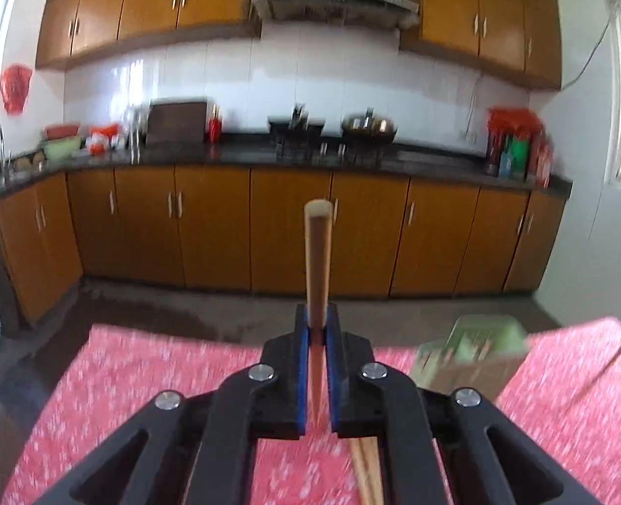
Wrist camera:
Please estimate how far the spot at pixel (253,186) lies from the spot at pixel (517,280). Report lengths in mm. 1737
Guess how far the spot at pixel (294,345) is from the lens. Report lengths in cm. 9.4
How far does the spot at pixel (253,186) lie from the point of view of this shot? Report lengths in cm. 137.6
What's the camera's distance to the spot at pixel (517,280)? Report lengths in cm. 166.1
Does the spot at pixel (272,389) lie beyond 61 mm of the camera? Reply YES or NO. YES
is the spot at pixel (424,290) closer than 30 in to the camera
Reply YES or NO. NO
